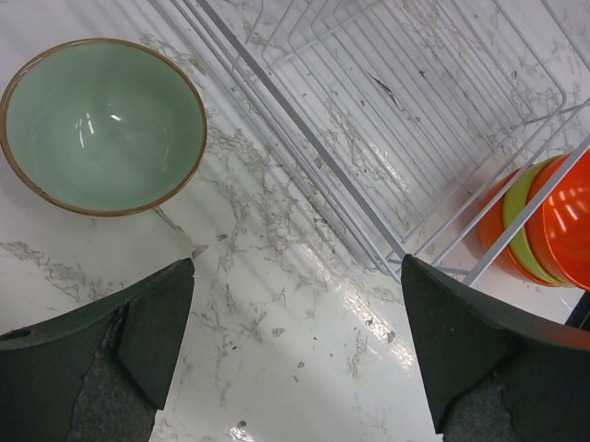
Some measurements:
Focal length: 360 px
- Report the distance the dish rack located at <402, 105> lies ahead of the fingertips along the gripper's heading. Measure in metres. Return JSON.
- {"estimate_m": 0.247}
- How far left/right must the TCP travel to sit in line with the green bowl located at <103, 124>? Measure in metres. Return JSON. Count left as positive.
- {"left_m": 0.155}
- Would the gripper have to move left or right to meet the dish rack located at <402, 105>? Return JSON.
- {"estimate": "right"}
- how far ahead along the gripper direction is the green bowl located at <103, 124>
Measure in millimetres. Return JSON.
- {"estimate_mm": 162}
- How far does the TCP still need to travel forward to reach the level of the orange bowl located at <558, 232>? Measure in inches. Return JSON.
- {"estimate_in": 4.1}
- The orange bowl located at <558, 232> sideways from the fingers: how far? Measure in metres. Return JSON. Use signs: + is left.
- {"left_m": -0.220}
